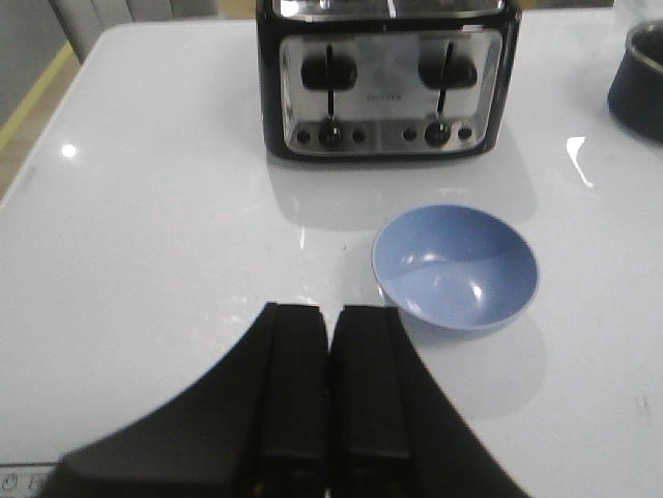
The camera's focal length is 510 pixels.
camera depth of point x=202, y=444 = 65 mm
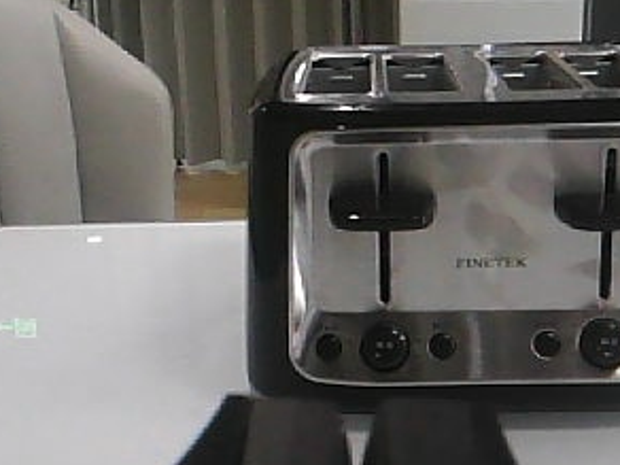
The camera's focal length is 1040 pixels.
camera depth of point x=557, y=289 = 532 mm
